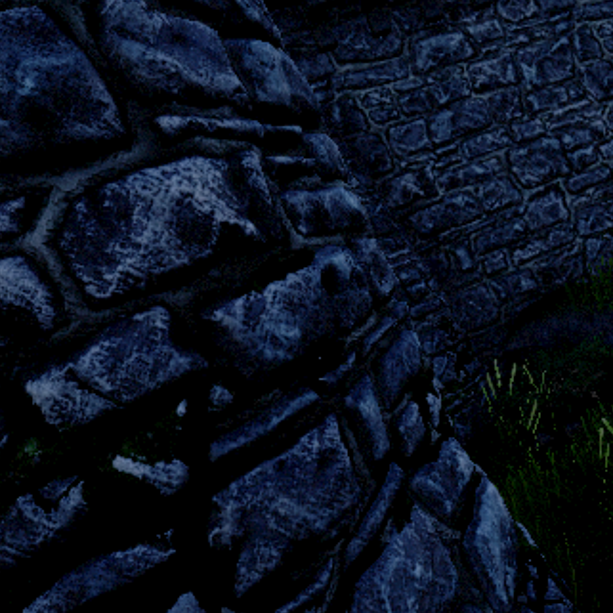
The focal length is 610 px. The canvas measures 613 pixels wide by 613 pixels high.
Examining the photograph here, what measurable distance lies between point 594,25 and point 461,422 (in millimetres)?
8214

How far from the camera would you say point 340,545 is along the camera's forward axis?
8.22 ft

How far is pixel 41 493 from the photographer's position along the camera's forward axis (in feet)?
7.13

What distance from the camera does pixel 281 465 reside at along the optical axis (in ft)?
8.09

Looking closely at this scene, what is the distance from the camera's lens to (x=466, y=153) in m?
10.9

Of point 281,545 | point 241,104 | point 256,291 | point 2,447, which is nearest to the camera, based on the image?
point 2,447

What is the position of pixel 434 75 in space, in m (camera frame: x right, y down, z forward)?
(2.36, -4.07, 10.88)

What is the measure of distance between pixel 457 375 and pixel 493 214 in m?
3.52

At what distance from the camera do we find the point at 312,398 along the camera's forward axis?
2571mm

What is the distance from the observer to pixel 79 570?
85.1 inches

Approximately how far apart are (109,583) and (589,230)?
11037 mm

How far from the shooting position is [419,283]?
9.33 metres

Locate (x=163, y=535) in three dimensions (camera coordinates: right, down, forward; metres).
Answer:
(-0.49, 0.83, 2.26)

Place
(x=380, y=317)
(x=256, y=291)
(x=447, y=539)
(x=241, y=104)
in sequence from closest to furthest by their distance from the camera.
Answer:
(x=256, y=291) < (x=241, y=104) < (x=447, y=539) < (x=380, y=317)

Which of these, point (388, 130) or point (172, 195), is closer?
point (172, 195)

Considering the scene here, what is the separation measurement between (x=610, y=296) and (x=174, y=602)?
31.5 ft

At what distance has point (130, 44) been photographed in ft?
8.36

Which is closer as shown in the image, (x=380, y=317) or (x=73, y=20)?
(x=73, y=20)

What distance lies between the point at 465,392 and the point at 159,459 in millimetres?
7304

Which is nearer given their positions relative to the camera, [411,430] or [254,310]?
[254,310]

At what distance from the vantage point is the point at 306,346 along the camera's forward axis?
8.69 feet

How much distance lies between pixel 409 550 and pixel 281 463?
0.87 meters

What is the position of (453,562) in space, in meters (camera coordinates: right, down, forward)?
(0.85, 1.46, 3.29)
